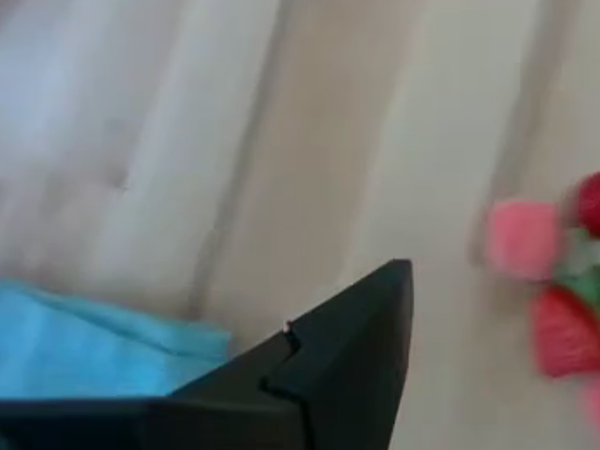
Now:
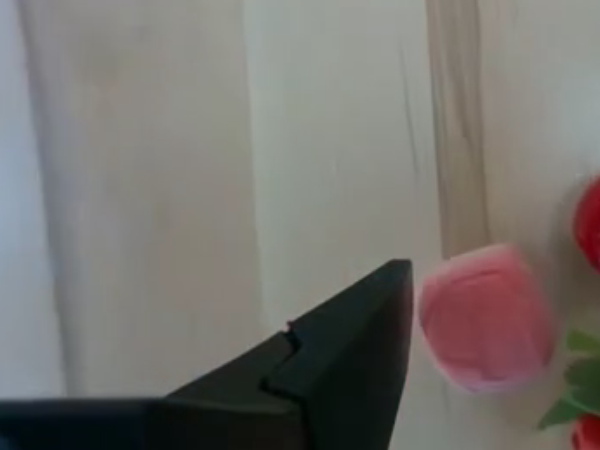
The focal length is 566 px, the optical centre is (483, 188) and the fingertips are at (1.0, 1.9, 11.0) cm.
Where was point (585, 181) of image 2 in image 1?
[591, 175]
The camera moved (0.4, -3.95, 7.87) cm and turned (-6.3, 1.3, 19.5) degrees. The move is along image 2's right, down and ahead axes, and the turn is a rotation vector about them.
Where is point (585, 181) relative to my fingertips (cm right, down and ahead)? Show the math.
In image 1: (591, 175)
Lens distortion: small
With the camera's turn undone = (591, 175) rotated by (6.3, -1.3, -19.5) degrees = (558, 80)
Shift in y = 80 - 181 = -101 px
Pixels from centre = 80 - 188 = -108 px
Depth = (focal length · move down - pixels from centre · move ahead) / shift = (566 · (-3.95) - (-108) · 7.87) / (-101) = (-2235.7 - (-849.96)) / (-101) = -1385.74 / (-101) = 13.7 cm
Right of the camera = (x - centre x) · depth / focal length = (585 - 483) · 13.7 / 566 = 2.5 cm
Down from the camera = (y - centre y) · depth / focal length = (181 - 188) · 13.7 / 566 = -0.2 cm
Offset = (right, down, depth) - fingertips = (2.5, -0.2, 13.7) - (1.0, 1.9, 11.0) = (1.5, -2.1, 2.7) cm
Between the fingers? no
